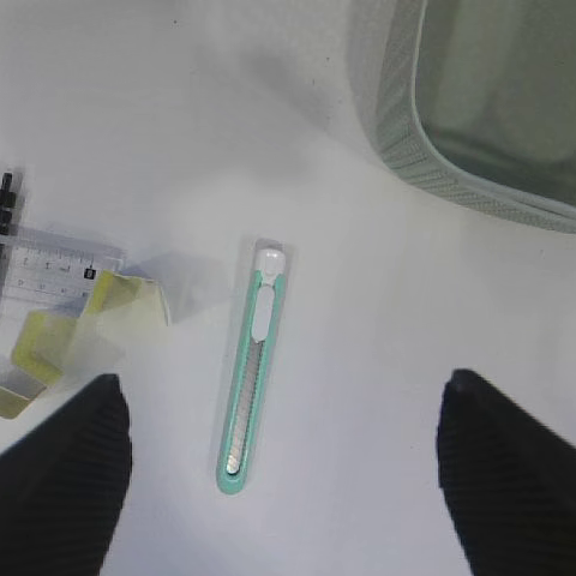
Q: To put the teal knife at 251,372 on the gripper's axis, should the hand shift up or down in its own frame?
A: Down
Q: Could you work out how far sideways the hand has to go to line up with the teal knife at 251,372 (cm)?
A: Left by 1.3 cm
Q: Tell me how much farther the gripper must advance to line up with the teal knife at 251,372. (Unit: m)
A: Approx. 0.157 m
